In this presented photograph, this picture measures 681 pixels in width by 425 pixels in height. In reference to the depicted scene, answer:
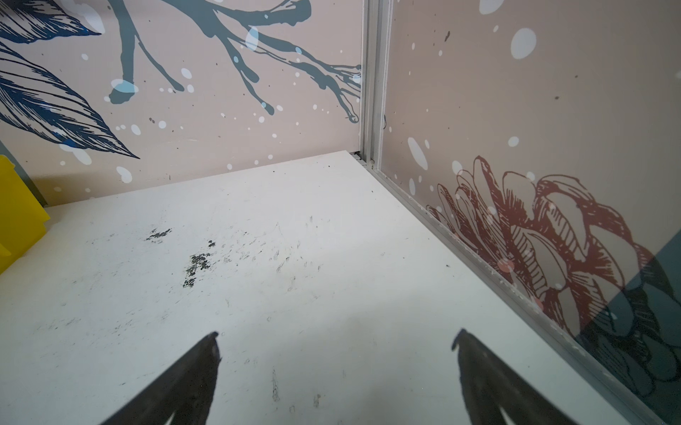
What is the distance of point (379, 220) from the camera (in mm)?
335

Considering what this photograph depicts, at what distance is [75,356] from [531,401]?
1.025 ft

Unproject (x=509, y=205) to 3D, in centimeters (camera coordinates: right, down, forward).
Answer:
(19.3, -0.8, 27.3)

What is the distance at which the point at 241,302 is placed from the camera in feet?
0.78

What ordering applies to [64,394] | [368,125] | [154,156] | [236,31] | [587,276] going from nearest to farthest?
[64,394], [587,276], [236,31], [154,156], [368,125]

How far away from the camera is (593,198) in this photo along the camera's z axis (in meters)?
0.20

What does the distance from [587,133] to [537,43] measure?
3.35 inches

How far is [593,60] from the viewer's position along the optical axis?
179 mm

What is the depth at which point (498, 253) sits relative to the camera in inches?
12.00

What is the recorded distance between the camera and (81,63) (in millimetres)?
325

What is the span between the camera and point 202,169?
1.469 feet

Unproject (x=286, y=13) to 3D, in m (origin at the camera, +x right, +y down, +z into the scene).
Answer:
(-0.086, -0.299, 0.377)

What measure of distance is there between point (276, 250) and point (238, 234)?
6.3 cm

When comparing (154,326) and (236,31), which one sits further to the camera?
(236,31)

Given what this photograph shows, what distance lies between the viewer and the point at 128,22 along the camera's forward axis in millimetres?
322

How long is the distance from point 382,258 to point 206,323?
0.618ft

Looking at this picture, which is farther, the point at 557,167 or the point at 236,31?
the point at 236,31

